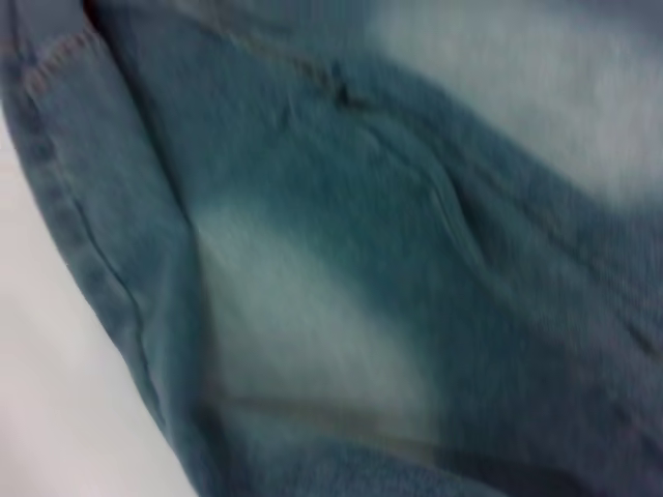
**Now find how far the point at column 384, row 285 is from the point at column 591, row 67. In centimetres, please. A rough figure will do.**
14 cm.

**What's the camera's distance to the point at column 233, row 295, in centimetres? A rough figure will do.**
30 cm.

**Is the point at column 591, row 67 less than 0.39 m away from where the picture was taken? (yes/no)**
Yes.

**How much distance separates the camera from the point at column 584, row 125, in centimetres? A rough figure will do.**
28 cm.

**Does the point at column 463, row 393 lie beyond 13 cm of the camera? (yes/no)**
Yes.

